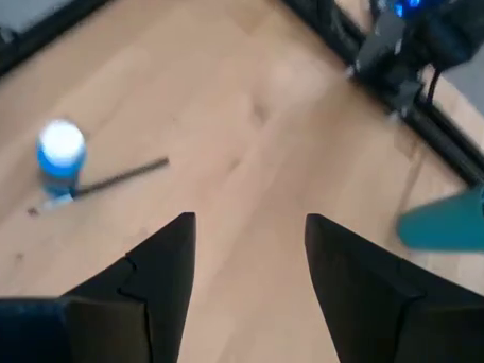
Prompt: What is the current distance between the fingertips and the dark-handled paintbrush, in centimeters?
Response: 25.3 cm.

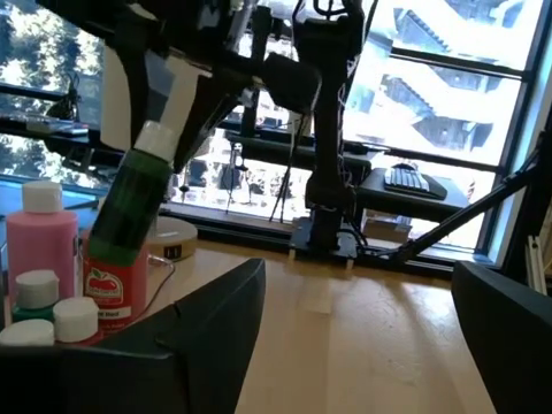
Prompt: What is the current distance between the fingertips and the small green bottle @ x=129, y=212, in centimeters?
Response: 19.4 cm.

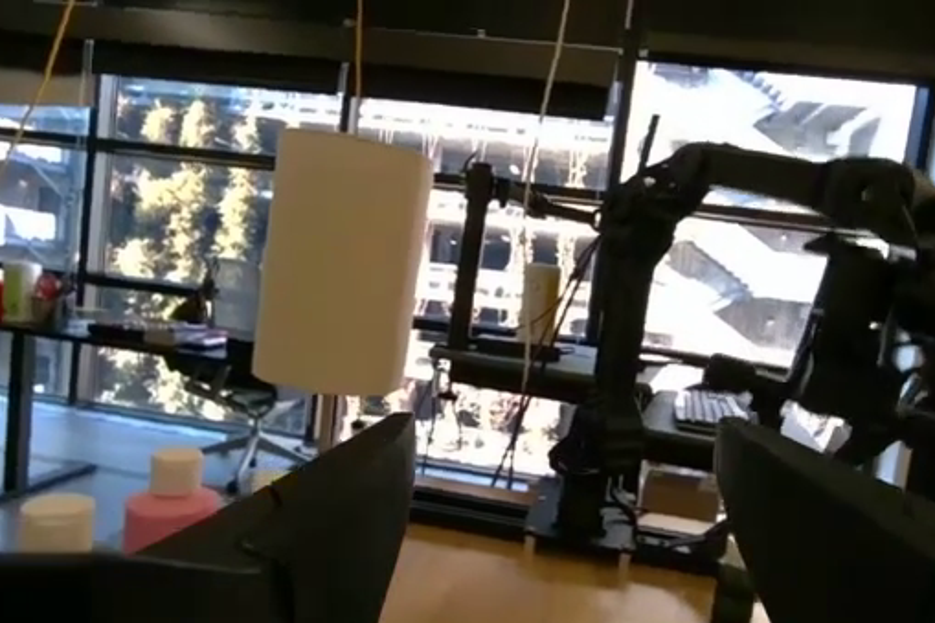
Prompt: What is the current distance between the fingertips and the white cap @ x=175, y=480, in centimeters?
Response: 32.0 cm.

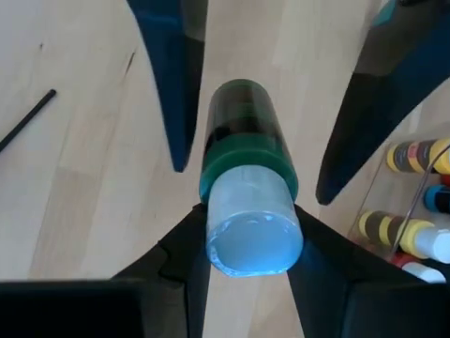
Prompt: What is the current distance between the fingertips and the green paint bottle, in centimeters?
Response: 2.5 cm.

